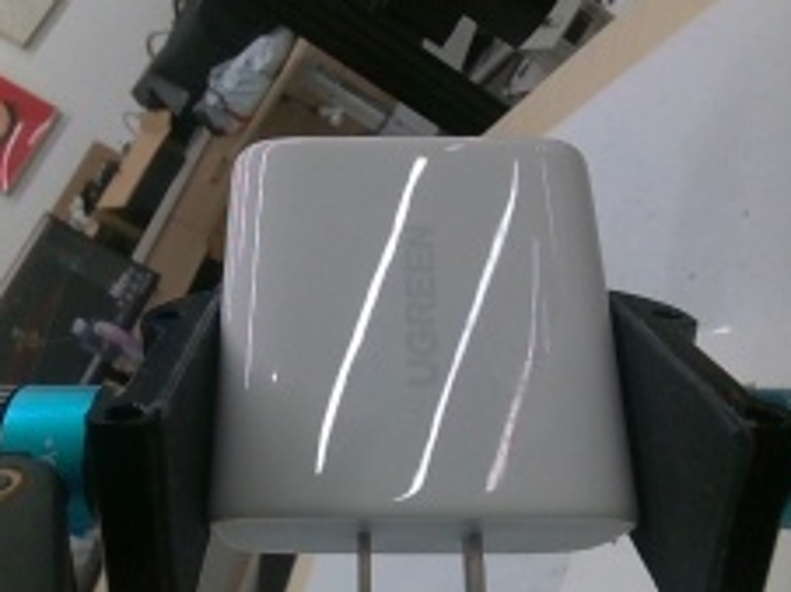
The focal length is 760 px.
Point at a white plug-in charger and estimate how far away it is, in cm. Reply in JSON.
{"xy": [421, 429], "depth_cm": 9.0}
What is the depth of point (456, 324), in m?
0.097
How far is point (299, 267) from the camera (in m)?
0.100
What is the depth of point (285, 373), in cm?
9.4
